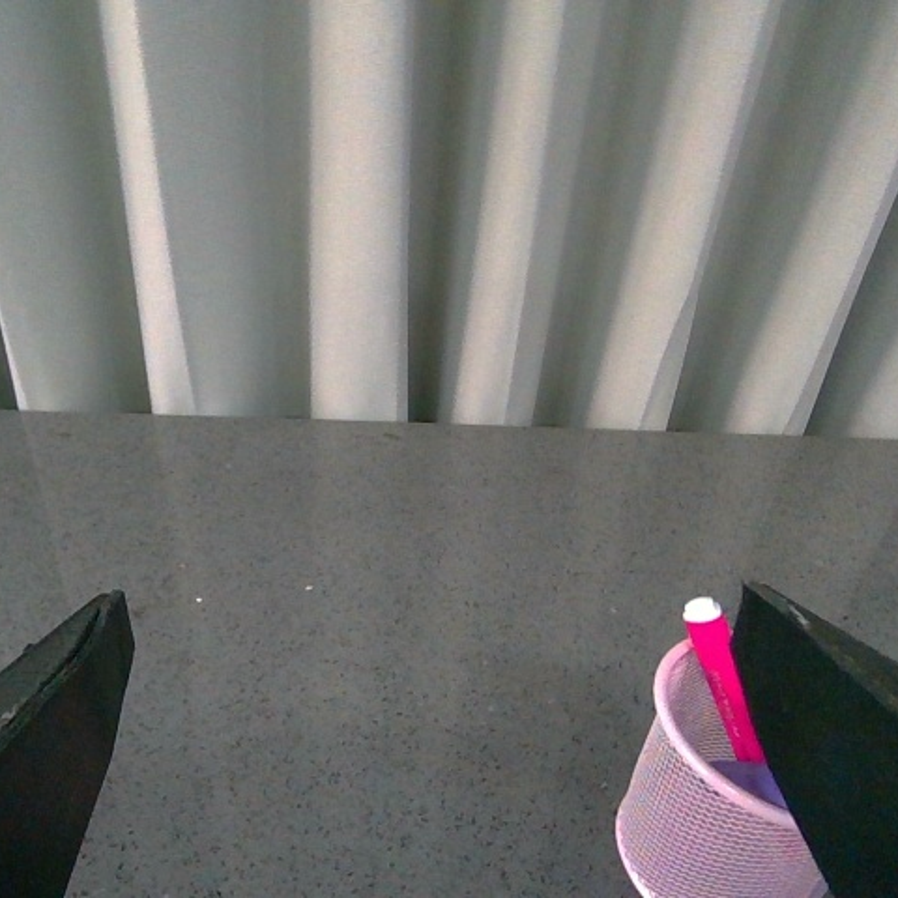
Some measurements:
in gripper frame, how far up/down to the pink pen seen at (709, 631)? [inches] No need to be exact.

down by 5in

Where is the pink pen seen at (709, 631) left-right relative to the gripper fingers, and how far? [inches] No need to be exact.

right by 5in

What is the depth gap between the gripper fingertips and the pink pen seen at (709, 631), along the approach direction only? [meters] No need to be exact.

0.12m

